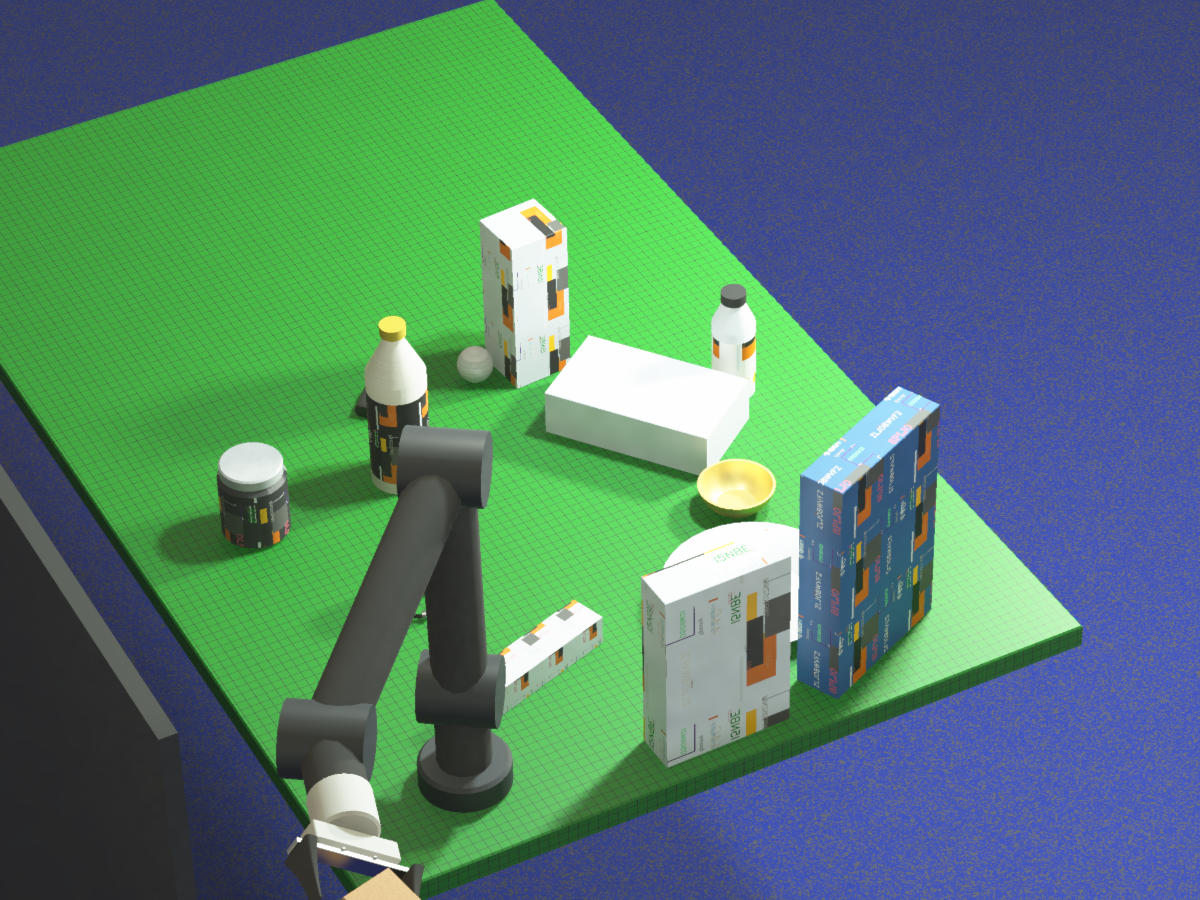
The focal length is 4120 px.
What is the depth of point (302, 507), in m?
4.67
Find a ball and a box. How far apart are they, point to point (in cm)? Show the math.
Ball: pixel (475, 364), depth ≈ 481.4 cm
Box: pixel (647, 405), depth ≈ 471.1 cm
Offset in the image plane ≈ 20.6 cm
Depth offset = 481.4 - 471.1 = 10.3 cm
Straight-line distance = √(offset in the image plane² + depth offset²) = √(20.6² + 10.3²) = 23.0 cm
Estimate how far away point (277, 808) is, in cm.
543.6
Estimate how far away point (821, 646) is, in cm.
437.9
